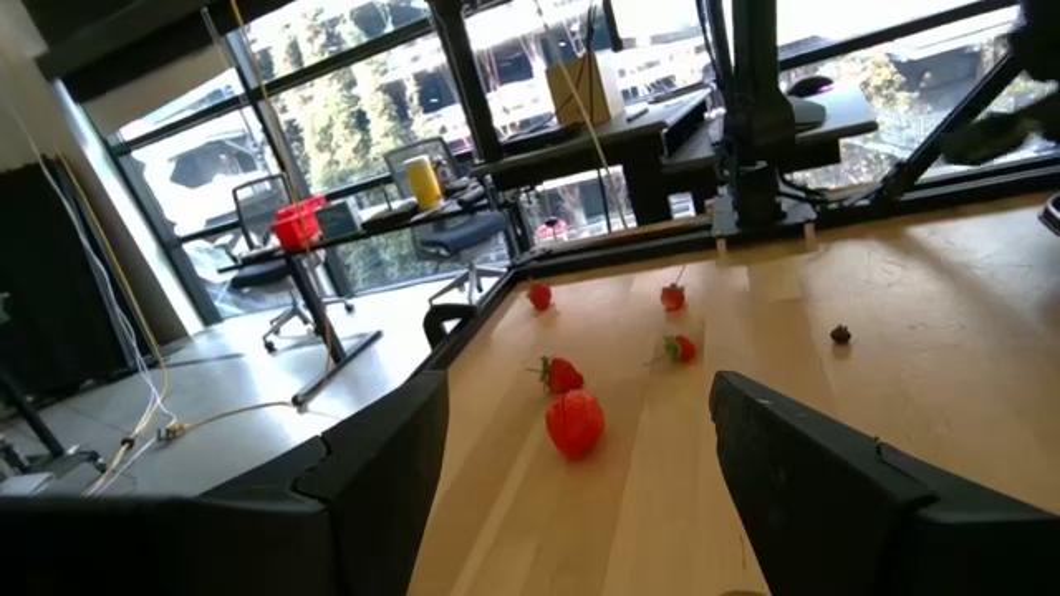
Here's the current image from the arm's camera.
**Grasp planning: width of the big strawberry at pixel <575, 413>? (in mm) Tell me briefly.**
My estimate is 44 mm.

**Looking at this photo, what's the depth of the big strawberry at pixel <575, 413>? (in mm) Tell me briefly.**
The camera is 404 mm from the big strawberry at pixel <575, 413>.

